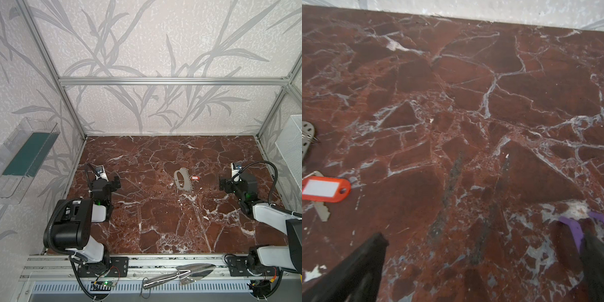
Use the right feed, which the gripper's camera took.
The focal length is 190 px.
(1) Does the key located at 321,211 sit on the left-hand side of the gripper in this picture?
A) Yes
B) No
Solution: A)
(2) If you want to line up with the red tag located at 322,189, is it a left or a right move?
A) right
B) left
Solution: B)
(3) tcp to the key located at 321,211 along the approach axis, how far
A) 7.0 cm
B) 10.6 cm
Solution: A)
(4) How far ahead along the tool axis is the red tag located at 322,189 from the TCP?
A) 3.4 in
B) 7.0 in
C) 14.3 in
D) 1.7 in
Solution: A)
